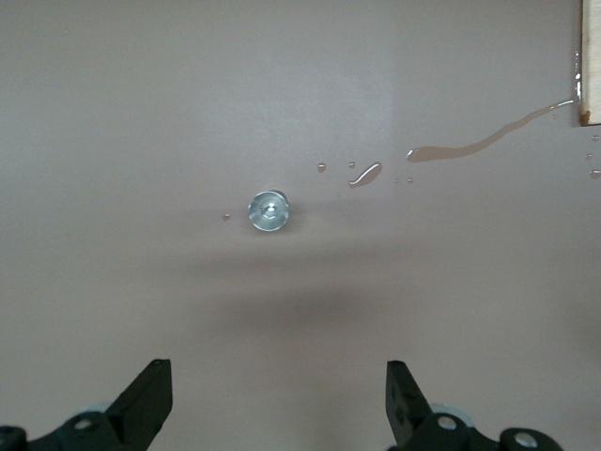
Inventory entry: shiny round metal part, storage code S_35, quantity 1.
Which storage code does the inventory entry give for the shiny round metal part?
Storage code S_35
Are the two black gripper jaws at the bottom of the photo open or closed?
The gripper jaws are open, with a wide gap between them.
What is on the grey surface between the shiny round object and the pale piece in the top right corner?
Liquid
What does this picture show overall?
A small shiny round object sits on a grey surface near some spilled liquid, with a pale wooden-looking piece at the top right and two black gripper jaws at the bottom.
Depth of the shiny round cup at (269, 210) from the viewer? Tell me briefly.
Approximately 0.546 metres.
